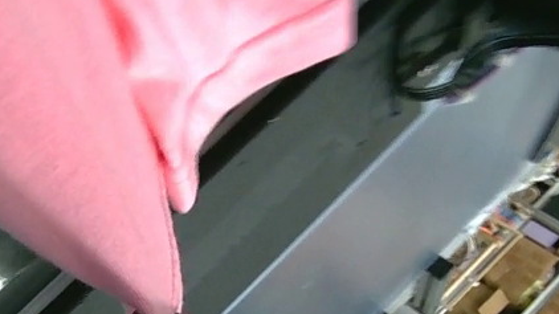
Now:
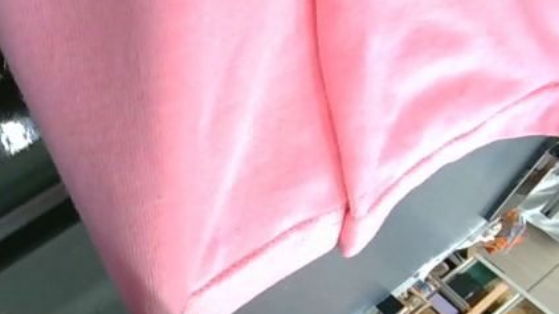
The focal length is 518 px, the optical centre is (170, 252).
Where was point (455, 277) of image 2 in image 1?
[549, 200]
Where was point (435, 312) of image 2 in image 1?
[531, 241]
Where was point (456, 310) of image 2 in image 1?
[556, 235]
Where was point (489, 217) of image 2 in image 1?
[537, 159]
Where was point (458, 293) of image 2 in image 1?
[555, 217]
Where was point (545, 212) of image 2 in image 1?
out of view
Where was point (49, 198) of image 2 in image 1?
[51, 294]
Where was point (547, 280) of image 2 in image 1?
out of view
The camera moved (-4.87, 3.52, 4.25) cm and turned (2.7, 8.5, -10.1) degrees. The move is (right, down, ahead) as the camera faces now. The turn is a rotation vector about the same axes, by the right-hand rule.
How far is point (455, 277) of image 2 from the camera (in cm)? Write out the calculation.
Same point in image 1: (549, 200)
Lens distortion: too large to triangulate
Depth by eye ≈ 348.4 cm
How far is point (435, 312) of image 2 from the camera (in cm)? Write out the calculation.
Same point in image 1: (531, 241)
Lens distortion: too large to triangulate
Depth by eye ≈ 341.6 cm
